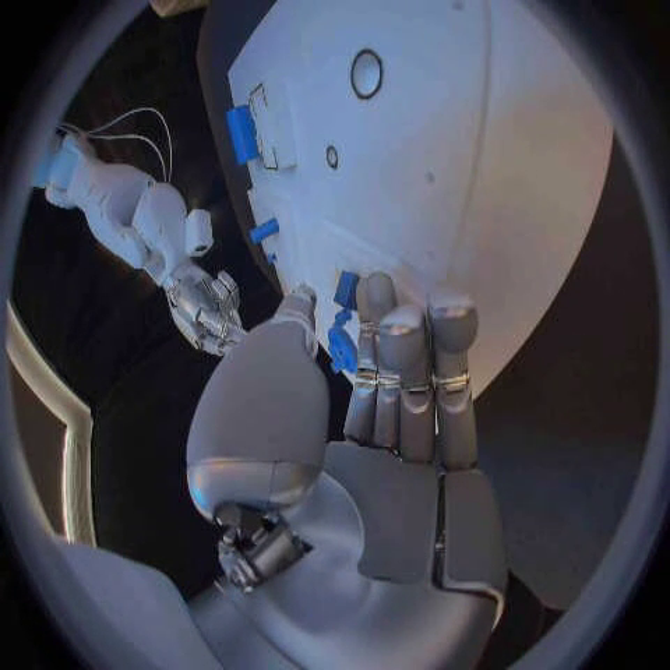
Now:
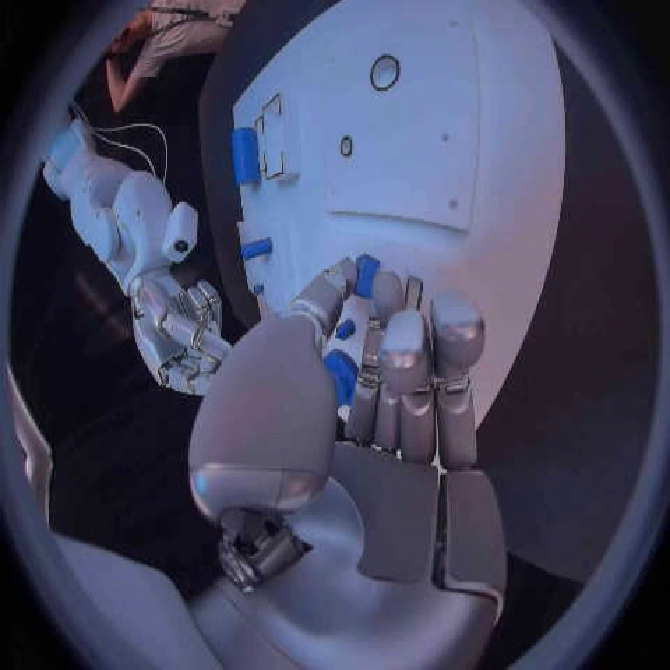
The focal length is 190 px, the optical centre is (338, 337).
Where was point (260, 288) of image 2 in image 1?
[274, 257]
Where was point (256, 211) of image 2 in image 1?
[262, 188]
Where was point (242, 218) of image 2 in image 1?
[251, 187]
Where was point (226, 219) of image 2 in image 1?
[239, 182]
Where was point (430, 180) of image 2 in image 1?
[413, 222]
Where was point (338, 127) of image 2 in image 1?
[324, 131]
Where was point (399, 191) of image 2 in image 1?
[383, 223]
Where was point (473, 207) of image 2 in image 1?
[458, 262]
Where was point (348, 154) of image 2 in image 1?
[334, 166]
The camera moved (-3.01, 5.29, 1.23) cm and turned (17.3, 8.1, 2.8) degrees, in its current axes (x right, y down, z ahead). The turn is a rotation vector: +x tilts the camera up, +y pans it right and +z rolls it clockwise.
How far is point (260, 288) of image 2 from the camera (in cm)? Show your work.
Match in image 1: (274, 257)
Lens distortion: too large to triangulate
Depth: about 26.8 cm
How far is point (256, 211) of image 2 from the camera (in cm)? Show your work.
Match in image 1: (262, 188)
Lens distortion: too large to triangulate
Depth: about 24.0 cm
